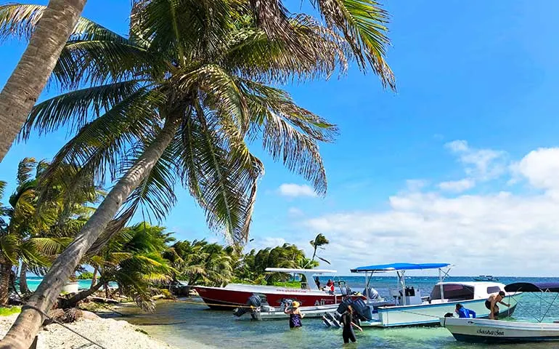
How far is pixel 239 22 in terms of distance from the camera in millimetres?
9047

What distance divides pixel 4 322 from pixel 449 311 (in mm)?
17595

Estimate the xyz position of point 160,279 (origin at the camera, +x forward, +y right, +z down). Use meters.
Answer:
(22.14, -6.06, 5.32)

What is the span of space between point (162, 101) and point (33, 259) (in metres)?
9.22

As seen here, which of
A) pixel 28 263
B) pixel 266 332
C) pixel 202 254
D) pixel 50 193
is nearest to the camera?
pixel 50 193

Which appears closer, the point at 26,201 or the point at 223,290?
the point at 26,201

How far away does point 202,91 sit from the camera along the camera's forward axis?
827 centimetres

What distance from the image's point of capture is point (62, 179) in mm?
8219

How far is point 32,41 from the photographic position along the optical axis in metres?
4.62

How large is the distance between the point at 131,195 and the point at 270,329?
45.0 feet

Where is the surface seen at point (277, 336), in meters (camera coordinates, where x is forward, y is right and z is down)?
(18.64, -0.08, 6.90)

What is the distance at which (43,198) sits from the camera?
27.9 ft

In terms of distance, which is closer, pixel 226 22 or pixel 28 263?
pixel 226 22

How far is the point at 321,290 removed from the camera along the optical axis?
96.3ft

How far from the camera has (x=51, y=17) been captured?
4738 mm

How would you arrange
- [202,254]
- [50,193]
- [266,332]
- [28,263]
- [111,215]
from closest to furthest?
[111,215] → [50,193] → [28,263] → [266,332] → [202,254]

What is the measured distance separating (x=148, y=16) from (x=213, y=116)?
221cm

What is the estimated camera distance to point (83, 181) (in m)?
8.41

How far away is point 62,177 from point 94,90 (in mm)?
1736

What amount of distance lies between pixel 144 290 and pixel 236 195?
12851 mm

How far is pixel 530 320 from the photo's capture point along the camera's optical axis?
27.1 m

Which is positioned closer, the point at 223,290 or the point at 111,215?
the point at 111,215

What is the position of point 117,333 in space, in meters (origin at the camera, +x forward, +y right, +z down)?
(14.30, -5.29, 5.20)
